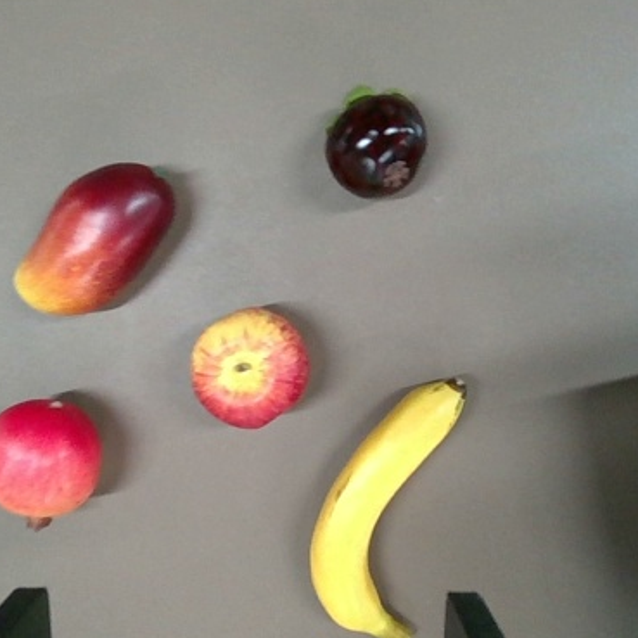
(1) In three-dimensional space, how far apart are the banana at 396,446 and the small dark purple fruit at 377,139?
Solution: 18.6 cm
(2) Ignore everything else; how wide is the small dark purple fruit at 377,139?
Solution: 5.4 cm
(3) Depth of the banana at 396,446 from the viewer?
Solution: 42.4 cm
